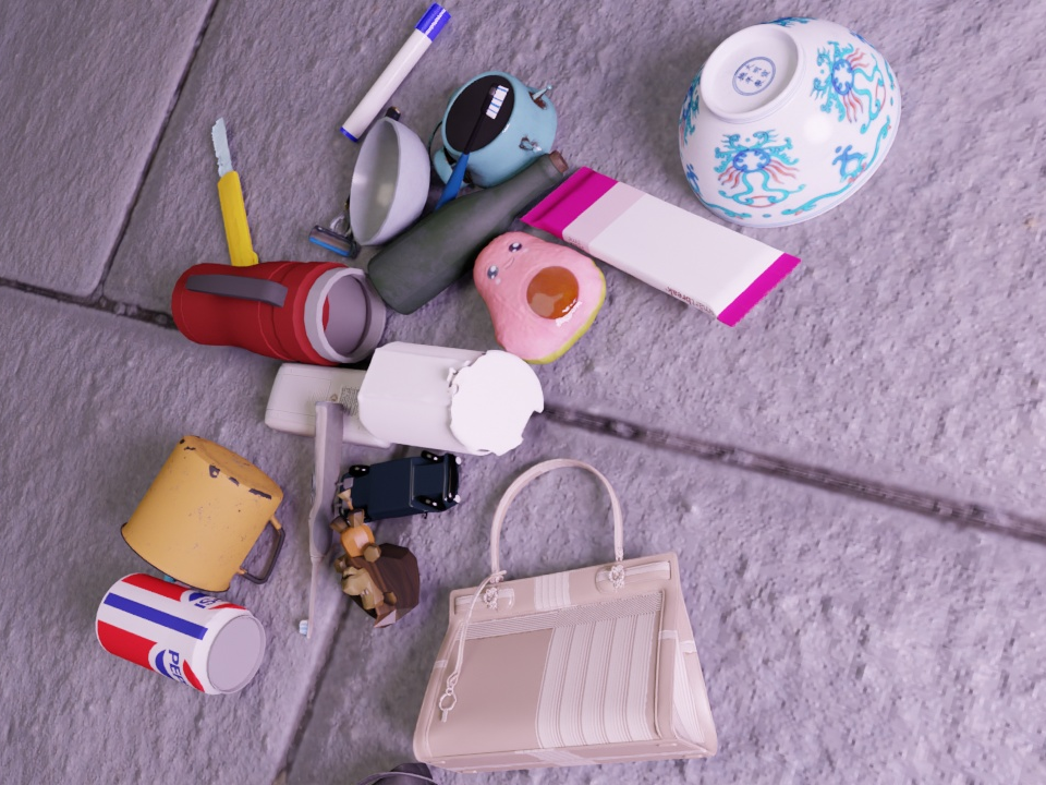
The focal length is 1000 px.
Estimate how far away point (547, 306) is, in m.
0.700
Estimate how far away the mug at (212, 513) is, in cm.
82.3
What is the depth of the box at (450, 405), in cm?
71.7
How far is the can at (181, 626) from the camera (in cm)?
81.1
